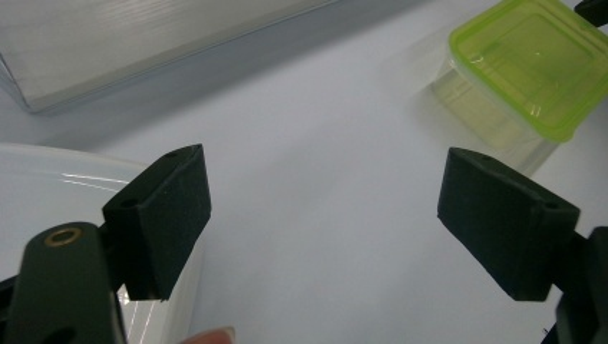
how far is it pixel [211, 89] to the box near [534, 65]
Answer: 25.4 centimetres
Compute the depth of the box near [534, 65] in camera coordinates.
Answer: 24.4 centimetres
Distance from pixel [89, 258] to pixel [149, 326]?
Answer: 12.4 centimetres
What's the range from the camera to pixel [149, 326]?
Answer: 16.1 centimetres
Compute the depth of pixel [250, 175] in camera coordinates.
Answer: 21.2 centimetres
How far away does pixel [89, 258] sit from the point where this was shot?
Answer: 6.2 centimetres
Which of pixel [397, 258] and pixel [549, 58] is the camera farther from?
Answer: pixel [549, 58]
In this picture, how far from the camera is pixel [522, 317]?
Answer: 20.1 centimetres
